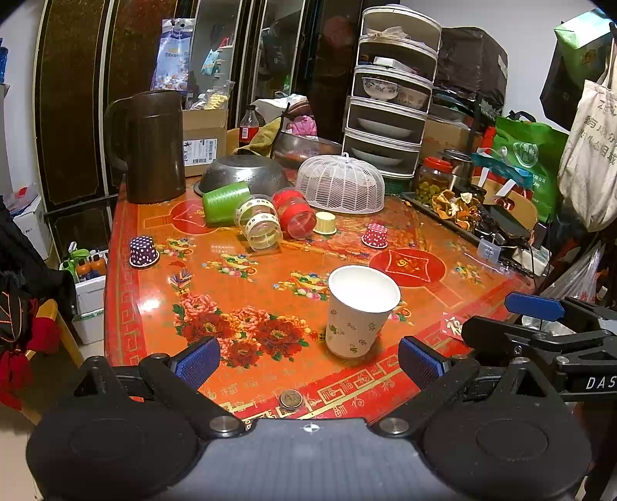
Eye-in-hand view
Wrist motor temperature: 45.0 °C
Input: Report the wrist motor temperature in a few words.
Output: 45.0 °C
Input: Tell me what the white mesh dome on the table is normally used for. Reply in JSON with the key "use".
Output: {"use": "covering food to keep insects off"}
Input: What's the biggest dimension of the paper cup @ (361, 310)? No need to be exact.
Output: 4 inches
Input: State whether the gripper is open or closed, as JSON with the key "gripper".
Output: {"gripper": "open"}
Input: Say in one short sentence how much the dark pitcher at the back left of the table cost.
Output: I can't tell the pitcher's price from the photo.
